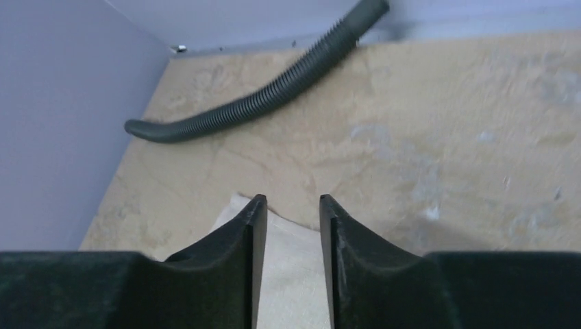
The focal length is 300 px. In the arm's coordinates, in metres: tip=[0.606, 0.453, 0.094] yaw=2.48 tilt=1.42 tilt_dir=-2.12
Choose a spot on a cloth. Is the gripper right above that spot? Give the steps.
Cloth: at (293, 306)
Going straight down, the gripper lands at: (352, 231)
Gap right in the image ≈ -0.050 m
Gap up in the image ≈ -0.044 m
Image right, in the arm's axes = (cos(yaw), sin(yaw)) = (cos(2.48), sin(2.48)) = (-0.789, 0.614)
Image up, in the arm's axes = (-sin(yaw), cos(yaw)) = (-0.614, -0.789)
Move = gap right × image right + gap up × image up = -0.050 × (-0.789, 0.614) + (-0.044) × (-0.614, -0.789) = (0.066, 0.004) m
New position = tip + move = (0.606, 0.453) + (0.066, 0.004) = (0.672, 0.457) m
Length of the move = √(0.066² + 0.004²) = 0.066 m
Lined up (within 0.02 m)? 0.066 ≥ 0.02, so no
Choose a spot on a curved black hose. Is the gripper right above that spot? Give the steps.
Curved black hose: at (336, 44)
Going straight down, the gripper lands at: (352, 231)
Gap right in the image ≈ 0.011 m (measured parallel to the ground, though from here the point appears left of the landing spot)
Gap up in the image ≈ 0.148 m
Image right, in the arm's axes = (cos(yaw), sin(yaw)) = (cos(2.48), sin(2.48)) = (-0.789, 0.614)
Image up, in the arm's axes = (-sin(yaw), cos(yaw)) = (-0.614, -0.789)
Move = gap right × image right + gap up × image up = 0.011 × (-0.789, 0.614) + 0.148 × (-0.614, -0.789) = (-0.100, -0.110) m
New position = tip + move = (0.606, 0.453) + (-0.100, -0.110) = (0.506, 0.343) m
Length of the move = √((-0.100)² + (-0.110)²) = 0.149 m
Lined up (within 0.02 m)? 0.149 ≥ 0.02, so no
